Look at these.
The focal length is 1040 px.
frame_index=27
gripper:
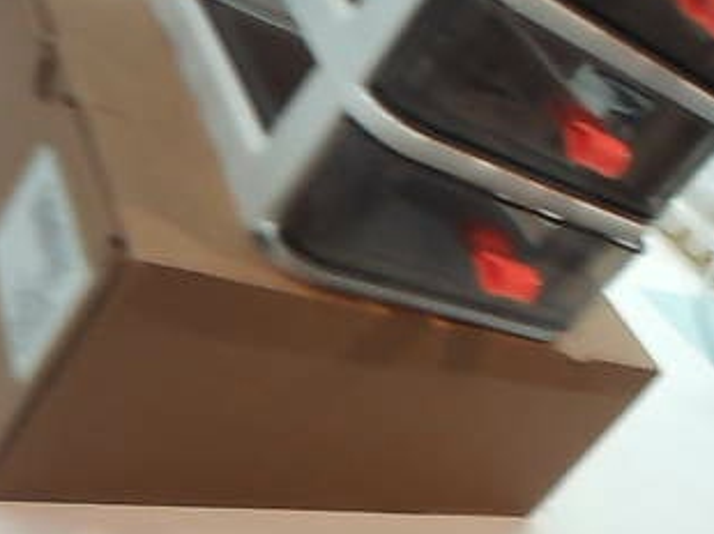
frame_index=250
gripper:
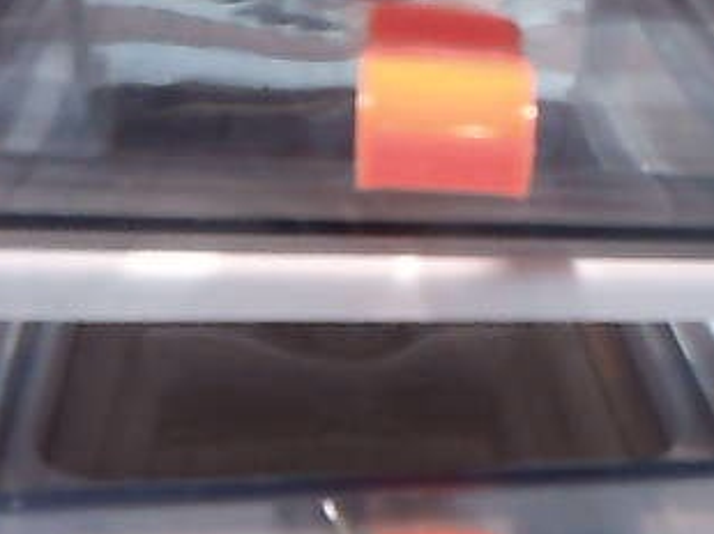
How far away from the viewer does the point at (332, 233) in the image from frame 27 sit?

309 millimetres.

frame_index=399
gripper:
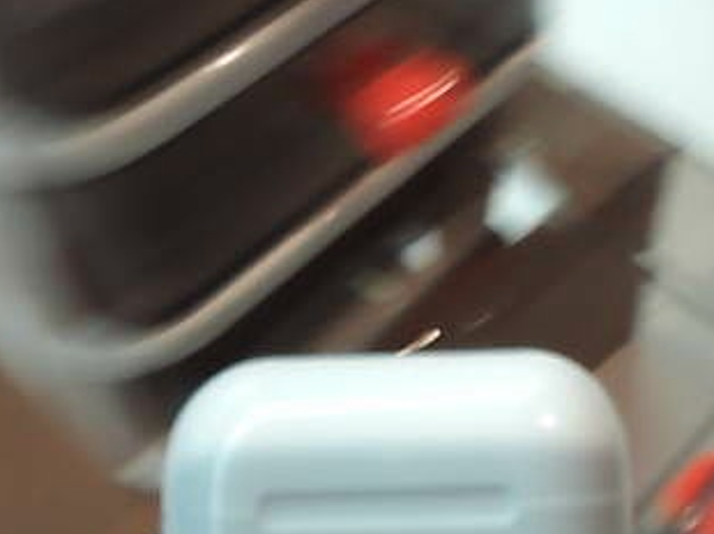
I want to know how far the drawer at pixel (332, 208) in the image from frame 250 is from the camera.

112 millimetres.

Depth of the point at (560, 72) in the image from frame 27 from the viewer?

298 millimetres.

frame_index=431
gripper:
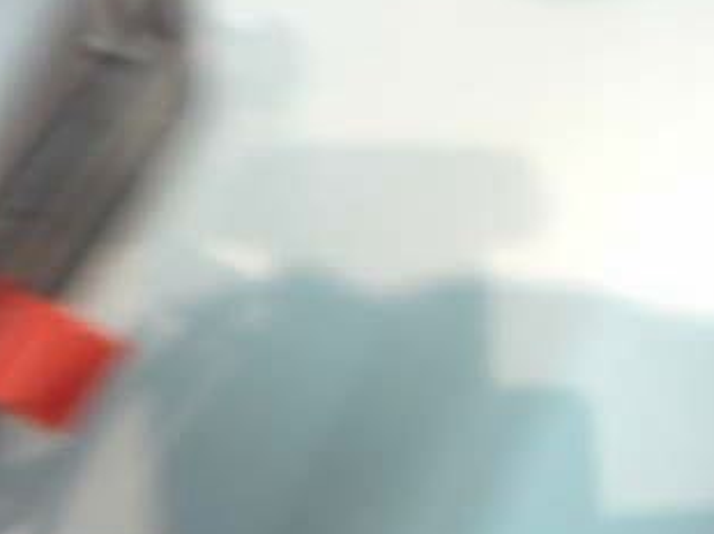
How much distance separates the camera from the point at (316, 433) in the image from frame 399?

95 millimetres.

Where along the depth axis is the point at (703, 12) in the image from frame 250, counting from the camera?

108 millimetres.

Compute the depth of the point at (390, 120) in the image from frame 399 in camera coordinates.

201 millimetres.

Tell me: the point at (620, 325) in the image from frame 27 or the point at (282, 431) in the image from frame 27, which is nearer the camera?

The point at (282, 431) in the image from frame 27.

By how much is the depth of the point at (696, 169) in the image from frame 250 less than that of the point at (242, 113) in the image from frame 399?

77 millimetres.

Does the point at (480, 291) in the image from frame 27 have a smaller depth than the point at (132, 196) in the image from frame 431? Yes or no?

No.

